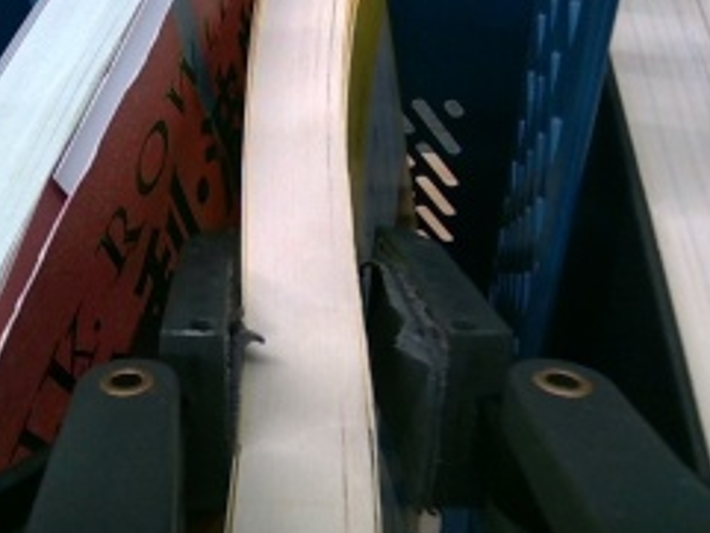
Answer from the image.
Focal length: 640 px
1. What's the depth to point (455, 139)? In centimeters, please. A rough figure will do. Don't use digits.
Twenty-three centimetres.
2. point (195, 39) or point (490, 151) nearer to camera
Point (195, 39).
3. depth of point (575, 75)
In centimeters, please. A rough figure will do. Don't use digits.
Nine centimetres.
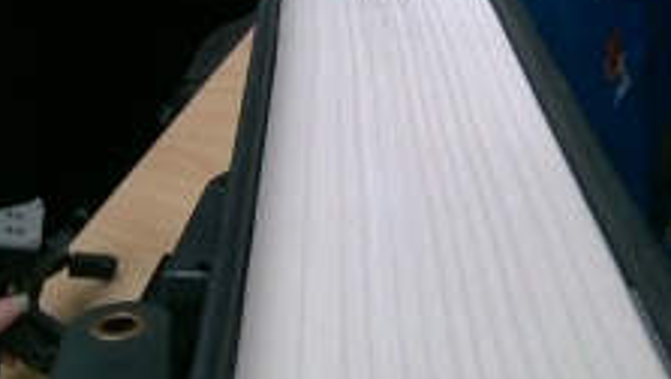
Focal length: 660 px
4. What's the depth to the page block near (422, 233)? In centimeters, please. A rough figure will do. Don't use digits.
Eight centimetres.
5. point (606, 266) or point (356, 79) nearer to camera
Point (606, 266).
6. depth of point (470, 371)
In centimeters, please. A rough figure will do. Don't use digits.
Seven centimetres.
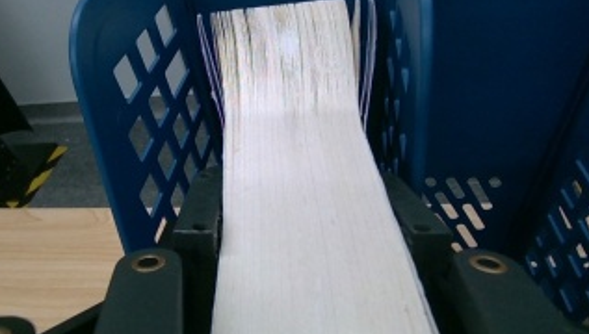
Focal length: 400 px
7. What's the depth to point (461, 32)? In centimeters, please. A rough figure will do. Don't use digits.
Seventeen centimetres.
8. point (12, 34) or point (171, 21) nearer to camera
Point (171, 21).
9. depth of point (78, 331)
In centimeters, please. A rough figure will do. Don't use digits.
Six centimetres.
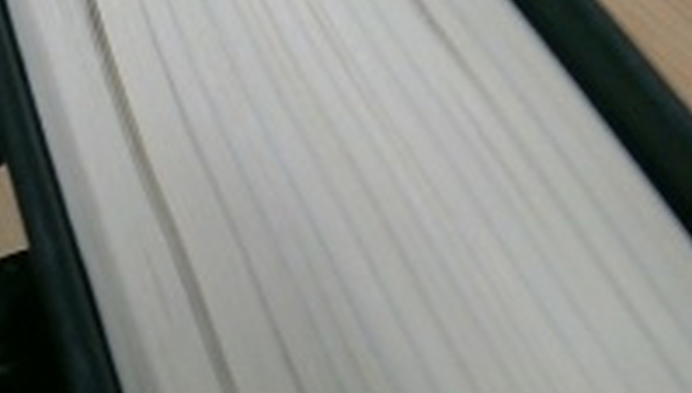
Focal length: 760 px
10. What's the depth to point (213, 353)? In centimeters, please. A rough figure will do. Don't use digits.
Seven centimetres.
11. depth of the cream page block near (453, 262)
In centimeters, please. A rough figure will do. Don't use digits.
Eight centimetres.
